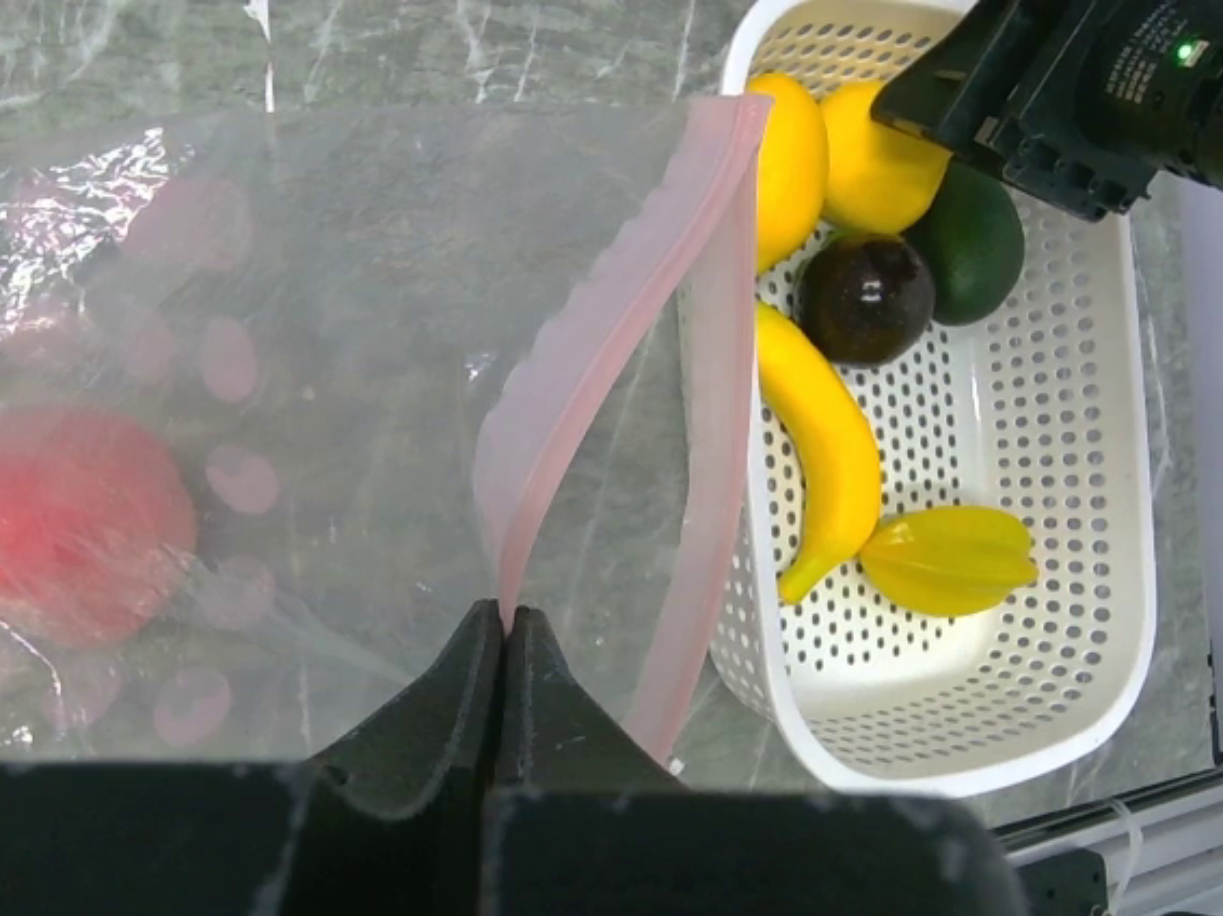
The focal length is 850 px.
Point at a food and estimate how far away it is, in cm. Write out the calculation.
Pixel: (794, 160)
Edges: (785, 75), (795, 250)
Apparent span = √((795 - 785)² + (250 - 75)²) = 175 px
Physical span ≈ 7.7 cm
Depth = focal length × physical span / apparent span = 850 × 7.7 / 175 = 37.4 cm
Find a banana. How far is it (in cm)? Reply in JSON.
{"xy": [802, 389], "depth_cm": 40.2}
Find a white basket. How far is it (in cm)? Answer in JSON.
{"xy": [1014, 411], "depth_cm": 47.0}
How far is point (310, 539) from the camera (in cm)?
33.9
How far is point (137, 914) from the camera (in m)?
0.030
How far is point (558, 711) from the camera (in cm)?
9.5
